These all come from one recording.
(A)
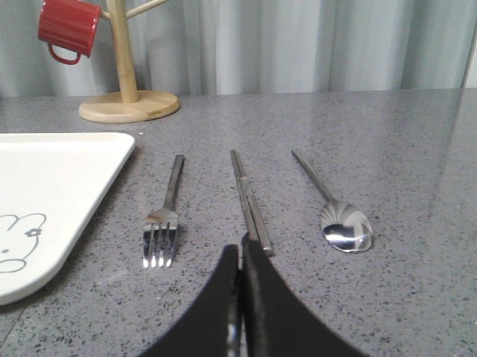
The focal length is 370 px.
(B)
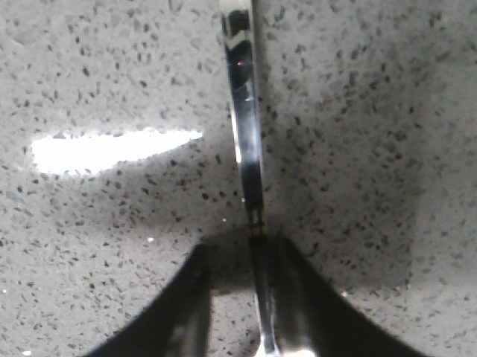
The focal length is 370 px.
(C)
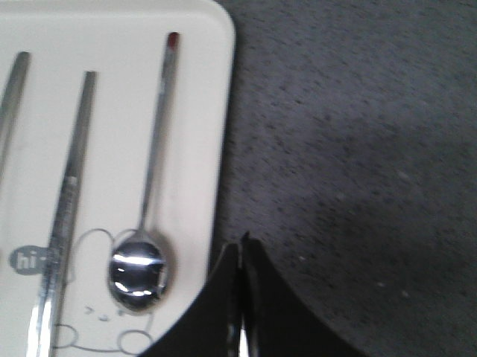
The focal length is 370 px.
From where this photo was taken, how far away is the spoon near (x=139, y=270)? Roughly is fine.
216 mm from the camera.
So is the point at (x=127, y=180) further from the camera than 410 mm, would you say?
No.
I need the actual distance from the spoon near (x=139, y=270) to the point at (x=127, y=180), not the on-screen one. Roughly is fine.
Just about 58 mm.
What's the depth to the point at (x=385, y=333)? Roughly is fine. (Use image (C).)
202 mm.
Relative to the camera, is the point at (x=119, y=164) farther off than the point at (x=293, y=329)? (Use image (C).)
Yes.
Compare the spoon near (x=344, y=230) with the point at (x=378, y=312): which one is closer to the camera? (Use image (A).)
The point at (x=378, y=312) is nearer.
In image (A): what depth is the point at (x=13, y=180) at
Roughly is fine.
Roughly 356 mm.
